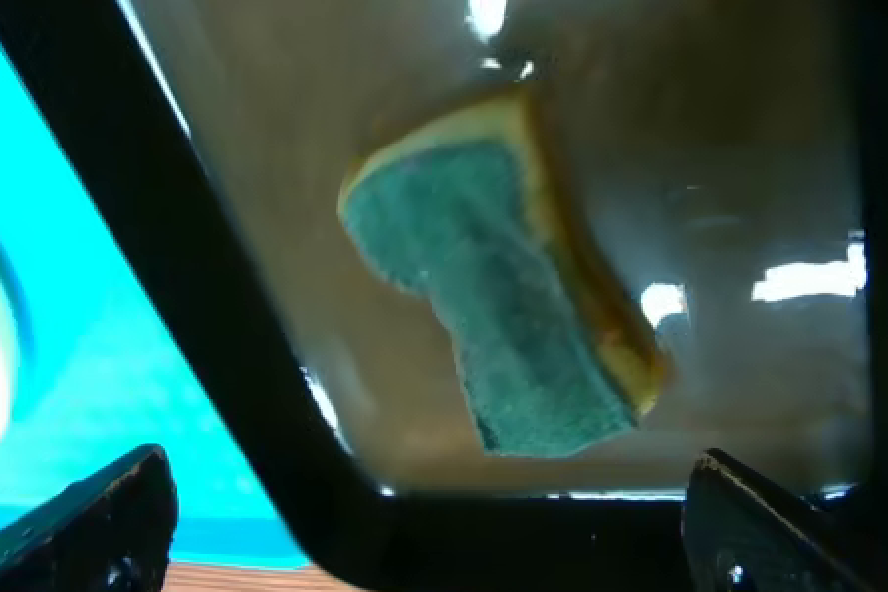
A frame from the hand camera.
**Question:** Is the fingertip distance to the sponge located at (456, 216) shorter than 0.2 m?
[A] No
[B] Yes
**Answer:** [B]

